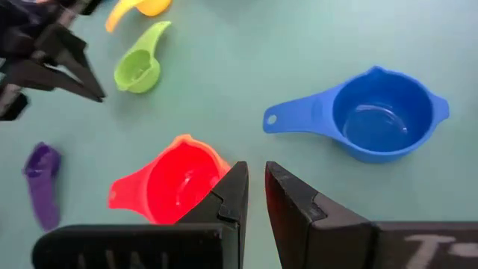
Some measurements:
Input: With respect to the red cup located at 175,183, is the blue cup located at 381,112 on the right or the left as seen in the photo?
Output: Right.
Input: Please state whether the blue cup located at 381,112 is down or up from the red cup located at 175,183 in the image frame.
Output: Up.
